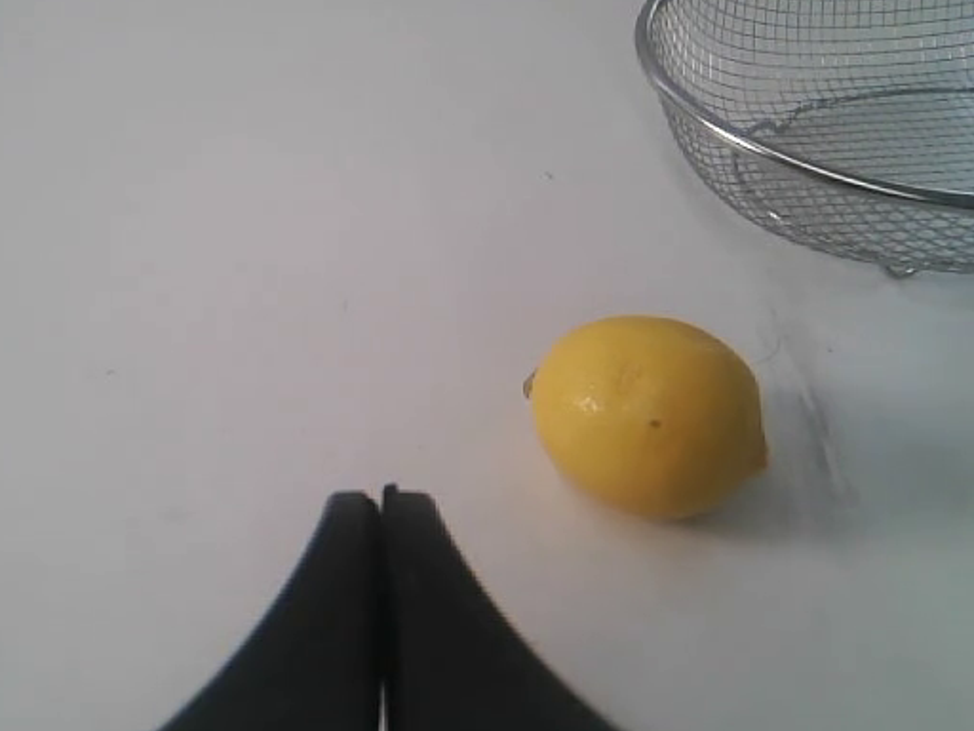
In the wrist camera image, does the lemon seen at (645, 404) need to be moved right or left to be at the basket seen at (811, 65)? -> Right.
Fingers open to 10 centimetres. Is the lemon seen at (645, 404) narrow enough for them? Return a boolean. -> True
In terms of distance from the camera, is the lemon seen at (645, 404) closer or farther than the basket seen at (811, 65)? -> Closer.
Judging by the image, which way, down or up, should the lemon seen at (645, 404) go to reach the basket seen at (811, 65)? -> Up.
